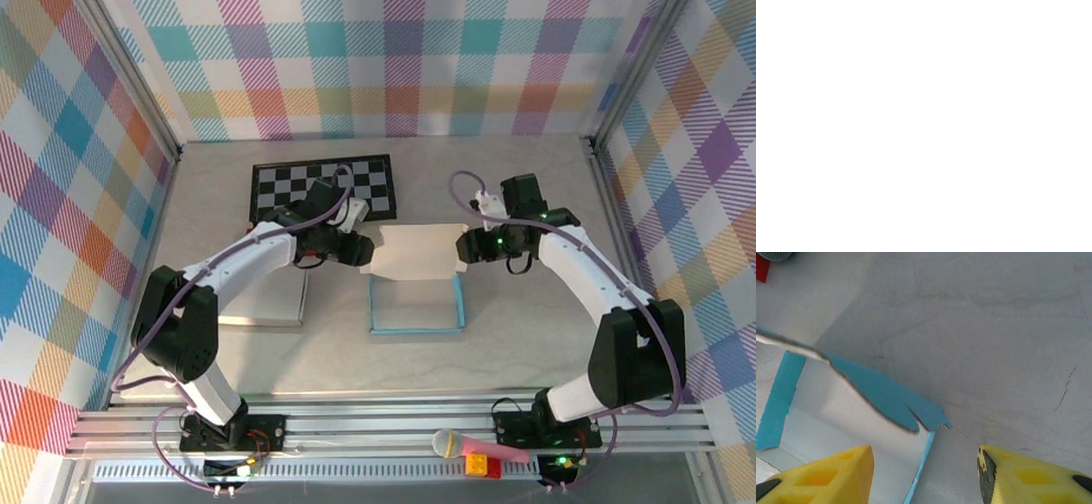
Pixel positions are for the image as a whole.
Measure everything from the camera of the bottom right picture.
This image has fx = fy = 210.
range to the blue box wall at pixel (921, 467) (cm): 21.7
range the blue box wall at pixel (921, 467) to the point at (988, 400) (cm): 9.9
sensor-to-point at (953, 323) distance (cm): 21.6
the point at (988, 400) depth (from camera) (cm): 20.2
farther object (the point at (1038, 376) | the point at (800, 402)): point at (800, 402)
